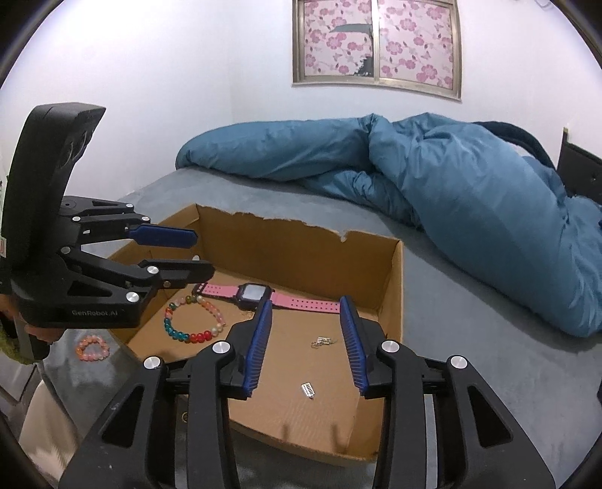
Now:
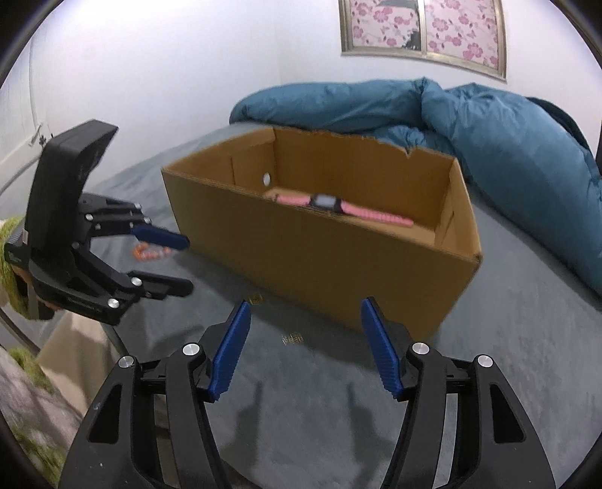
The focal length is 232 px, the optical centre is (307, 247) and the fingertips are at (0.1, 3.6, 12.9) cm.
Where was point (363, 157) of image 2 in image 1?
[292, 241]
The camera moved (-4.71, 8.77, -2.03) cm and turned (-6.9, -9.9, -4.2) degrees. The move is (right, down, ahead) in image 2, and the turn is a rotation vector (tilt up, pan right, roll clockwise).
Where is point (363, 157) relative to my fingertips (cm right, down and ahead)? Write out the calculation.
Same point in image 1: (292, 241)
Lens distortion: too large to triangulate
Depth ≈ 31.1 cm
Right of the camera ≈ 8.0 cm
Down from the camera ≈ -12.9 cm
From the fingertips = (right, down, depth) − fingertips = (8.0, -12.9, 31.1) − (0.1, 3.6, 12.9) = (7.9, -16.5, 18.2) cm
Is that point where the fingertips would close? no
